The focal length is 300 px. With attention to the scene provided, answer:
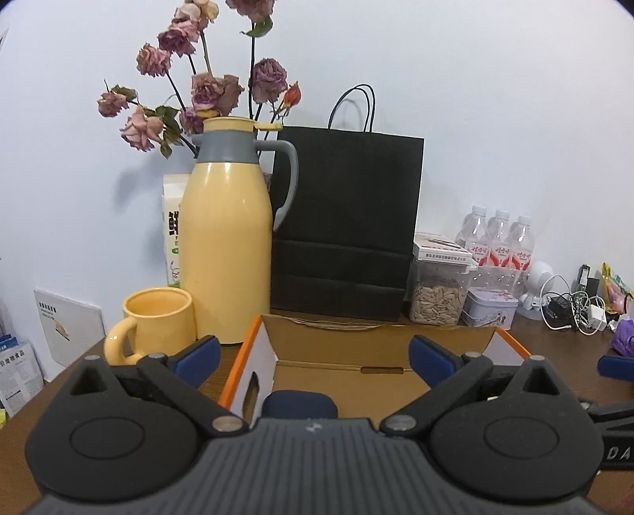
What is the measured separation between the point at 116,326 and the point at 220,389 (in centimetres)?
14.2

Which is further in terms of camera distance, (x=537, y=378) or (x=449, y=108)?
(x=449, y=108)

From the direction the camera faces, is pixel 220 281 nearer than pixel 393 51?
Yes

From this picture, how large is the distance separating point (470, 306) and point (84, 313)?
106.7 centimetres

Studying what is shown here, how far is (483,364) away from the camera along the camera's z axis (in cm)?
8.4

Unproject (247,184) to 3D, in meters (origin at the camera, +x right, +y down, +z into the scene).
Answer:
(-0.088, -0.105, 0.372)

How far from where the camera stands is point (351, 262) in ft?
1.670

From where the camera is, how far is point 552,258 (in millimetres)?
578

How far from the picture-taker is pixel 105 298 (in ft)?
2.351

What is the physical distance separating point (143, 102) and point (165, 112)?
23.6 cm

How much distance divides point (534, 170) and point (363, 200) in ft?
1.480

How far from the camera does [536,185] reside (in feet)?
1.766

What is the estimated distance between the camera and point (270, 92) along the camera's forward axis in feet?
1.261

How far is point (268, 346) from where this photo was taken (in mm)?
345

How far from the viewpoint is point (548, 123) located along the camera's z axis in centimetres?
49.0

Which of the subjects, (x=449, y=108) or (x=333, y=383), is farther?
(x=449, y=108)

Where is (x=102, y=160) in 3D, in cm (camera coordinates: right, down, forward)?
(-57.1, -27.9, 60.9)
